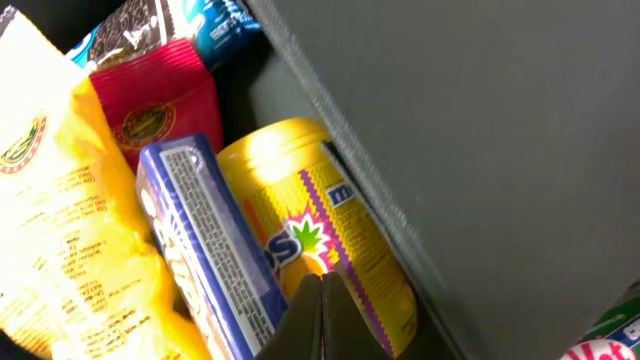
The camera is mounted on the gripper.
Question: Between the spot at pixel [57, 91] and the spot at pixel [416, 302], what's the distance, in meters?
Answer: Roughly 0.146 meters in a straight line.

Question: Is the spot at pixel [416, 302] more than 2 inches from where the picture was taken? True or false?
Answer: True.

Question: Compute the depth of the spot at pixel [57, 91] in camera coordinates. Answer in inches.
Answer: 4.3 inches from the camera.

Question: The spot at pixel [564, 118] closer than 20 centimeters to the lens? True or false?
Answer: True.

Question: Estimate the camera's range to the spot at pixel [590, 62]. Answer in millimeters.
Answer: It's 105 millimeters away.

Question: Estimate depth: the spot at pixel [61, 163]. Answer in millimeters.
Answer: It's roughly 105 millimeters from the lens.

